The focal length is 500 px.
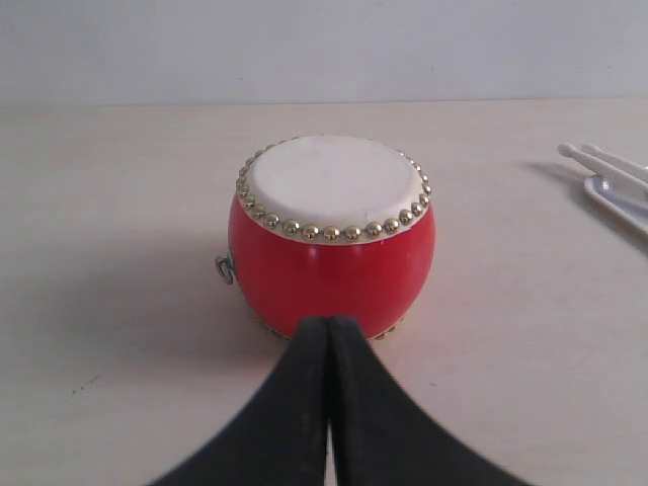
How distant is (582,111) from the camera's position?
66.8 cm

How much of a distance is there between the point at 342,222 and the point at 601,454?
195 mm

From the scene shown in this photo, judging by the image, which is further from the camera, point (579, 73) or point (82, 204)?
point (579, 73)

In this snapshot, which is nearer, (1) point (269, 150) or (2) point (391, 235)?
(2) point (391, 235)

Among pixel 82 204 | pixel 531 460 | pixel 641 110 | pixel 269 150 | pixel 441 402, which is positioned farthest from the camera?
pixel 641 110

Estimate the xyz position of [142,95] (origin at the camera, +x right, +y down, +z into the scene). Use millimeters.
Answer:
(-233, -162, 650)

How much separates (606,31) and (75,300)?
2.261 feet

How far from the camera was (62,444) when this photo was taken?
279 millimetres

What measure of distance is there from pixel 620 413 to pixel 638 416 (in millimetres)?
10

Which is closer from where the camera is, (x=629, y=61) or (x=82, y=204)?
(x=82, y=204)

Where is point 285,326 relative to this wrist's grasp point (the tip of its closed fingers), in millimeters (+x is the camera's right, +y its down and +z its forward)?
(-25, 35, 196)

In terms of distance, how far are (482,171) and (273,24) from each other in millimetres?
306

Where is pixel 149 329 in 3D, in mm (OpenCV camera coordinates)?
(-120, 75, 347)

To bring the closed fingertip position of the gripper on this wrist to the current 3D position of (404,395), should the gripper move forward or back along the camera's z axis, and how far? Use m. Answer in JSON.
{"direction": "back", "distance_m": 0.037}

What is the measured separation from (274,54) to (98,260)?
354 mm

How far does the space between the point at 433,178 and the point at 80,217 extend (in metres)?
0.34

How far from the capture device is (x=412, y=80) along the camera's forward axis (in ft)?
2.20

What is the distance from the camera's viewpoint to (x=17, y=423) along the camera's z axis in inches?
11.35

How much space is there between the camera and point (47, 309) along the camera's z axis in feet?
1.18

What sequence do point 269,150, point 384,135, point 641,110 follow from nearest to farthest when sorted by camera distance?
1. point 269,150
2. point 384,135
3. point 641,110

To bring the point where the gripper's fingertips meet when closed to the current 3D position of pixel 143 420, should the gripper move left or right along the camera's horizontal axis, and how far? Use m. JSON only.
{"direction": "left", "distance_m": 0.106}

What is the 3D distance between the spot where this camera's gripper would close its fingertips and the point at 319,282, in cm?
16.4

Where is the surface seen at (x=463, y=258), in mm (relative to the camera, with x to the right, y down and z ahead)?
(117, 32, 416)

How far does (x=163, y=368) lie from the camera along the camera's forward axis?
321 millimetres

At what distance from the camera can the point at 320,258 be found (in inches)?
10.93

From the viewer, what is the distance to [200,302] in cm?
36.9

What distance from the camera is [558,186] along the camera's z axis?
20.22 inches
